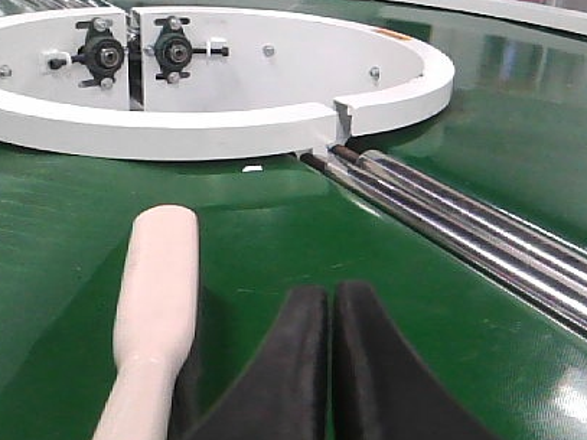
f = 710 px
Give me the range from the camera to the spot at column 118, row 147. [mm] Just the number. 632
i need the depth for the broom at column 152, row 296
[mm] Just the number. 358
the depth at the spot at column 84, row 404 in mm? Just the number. 369
